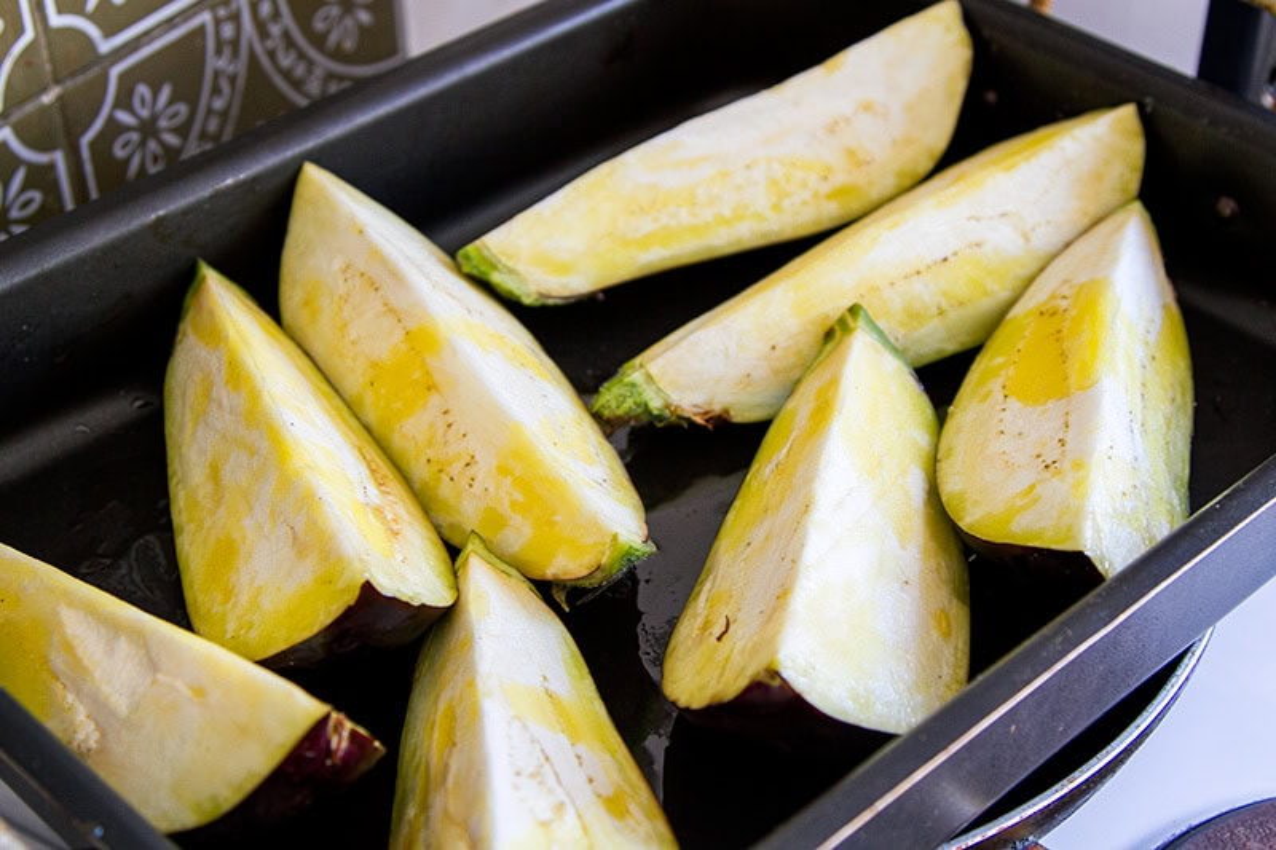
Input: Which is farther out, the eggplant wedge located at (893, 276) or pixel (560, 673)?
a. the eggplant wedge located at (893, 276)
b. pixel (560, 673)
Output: a
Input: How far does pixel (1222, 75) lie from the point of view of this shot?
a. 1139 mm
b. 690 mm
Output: b
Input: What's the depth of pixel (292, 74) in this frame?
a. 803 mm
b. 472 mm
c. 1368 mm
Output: a
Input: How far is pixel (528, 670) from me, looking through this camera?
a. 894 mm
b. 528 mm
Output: b
